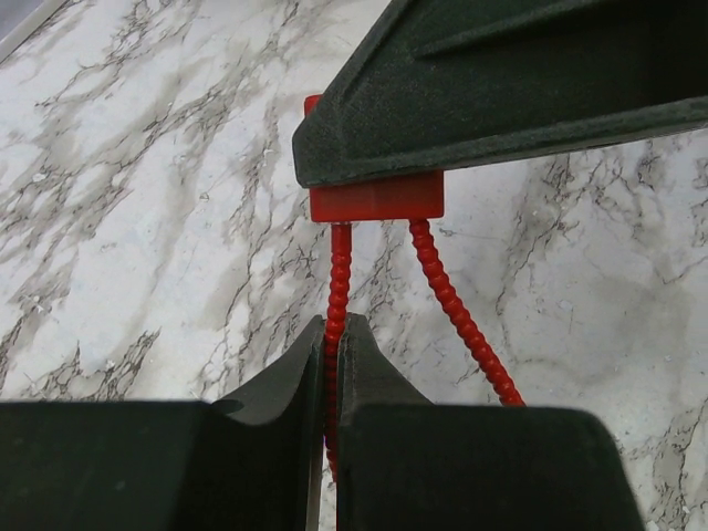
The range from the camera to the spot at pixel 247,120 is 0.34 metres.
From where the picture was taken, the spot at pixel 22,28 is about 0.43 metres away.
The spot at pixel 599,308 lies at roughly 0.25 metres from the camera.
